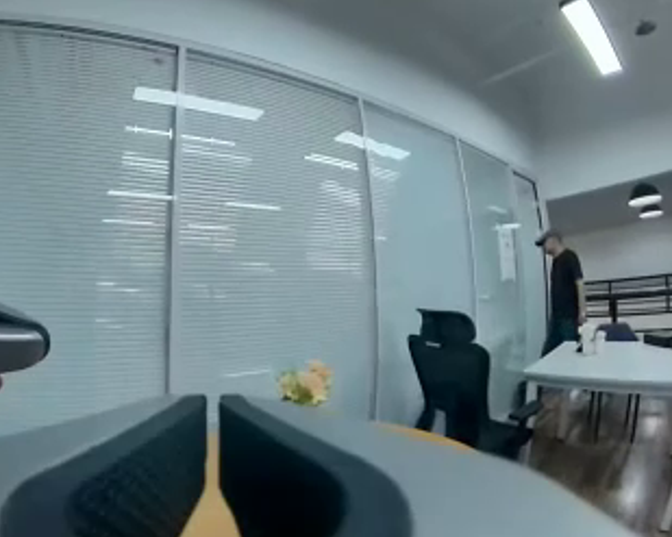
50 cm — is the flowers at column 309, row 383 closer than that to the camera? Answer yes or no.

No.

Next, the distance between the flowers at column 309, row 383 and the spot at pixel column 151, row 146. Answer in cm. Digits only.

105.8

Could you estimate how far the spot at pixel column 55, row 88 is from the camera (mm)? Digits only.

832

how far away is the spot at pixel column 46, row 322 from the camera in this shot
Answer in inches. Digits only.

33.0

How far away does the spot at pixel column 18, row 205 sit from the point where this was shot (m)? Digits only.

0.763

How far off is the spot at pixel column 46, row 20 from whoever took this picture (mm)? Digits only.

761

